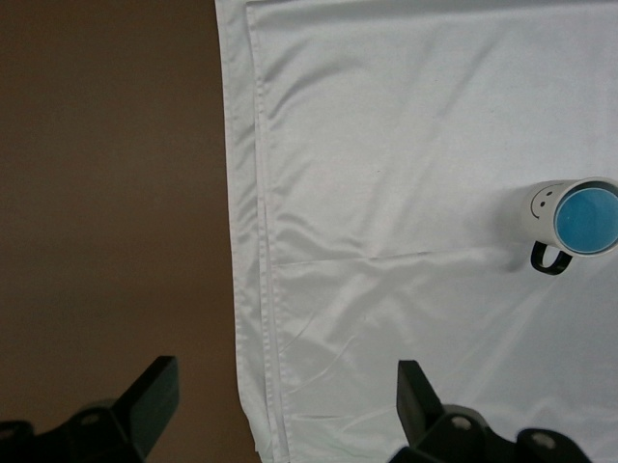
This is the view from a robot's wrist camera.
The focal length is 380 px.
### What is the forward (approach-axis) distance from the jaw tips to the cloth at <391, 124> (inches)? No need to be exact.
~14 in

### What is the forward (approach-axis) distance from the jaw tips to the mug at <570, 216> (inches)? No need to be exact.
~11 in

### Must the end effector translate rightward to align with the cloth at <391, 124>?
Yes

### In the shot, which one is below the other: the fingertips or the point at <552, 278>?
The fingertips

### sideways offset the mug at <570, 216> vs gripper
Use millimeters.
Right: 311 mm

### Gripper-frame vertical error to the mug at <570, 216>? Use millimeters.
Up: 61 mm

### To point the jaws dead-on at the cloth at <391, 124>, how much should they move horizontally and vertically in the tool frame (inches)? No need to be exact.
Right: 5 in / up: 7 in

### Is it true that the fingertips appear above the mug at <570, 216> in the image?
No

